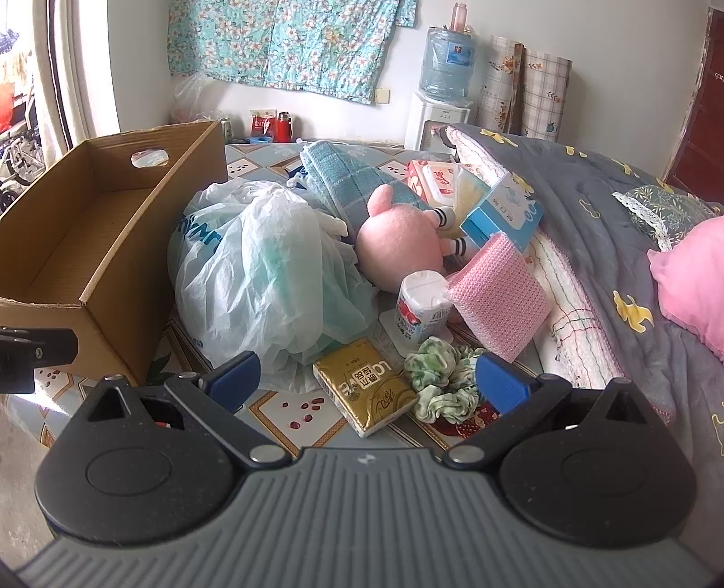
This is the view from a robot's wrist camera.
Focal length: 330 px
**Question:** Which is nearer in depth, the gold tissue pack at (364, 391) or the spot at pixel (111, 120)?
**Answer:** The gold tissue pack at (364, 391).

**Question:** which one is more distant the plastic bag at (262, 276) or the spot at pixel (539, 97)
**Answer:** The spot at pixel (539, 97).

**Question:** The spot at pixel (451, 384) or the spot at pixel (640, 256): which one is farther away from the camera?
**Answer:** The spot at pixel (640, 256).

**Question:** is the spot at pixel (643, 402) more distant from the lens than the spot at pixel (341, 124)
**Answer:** No.

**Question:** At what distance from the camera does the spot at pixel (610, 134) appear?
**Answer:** 176.1 centimeters.

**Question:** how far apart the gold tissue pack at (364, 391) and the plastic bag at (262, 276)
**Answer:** 11.7 centimeters.

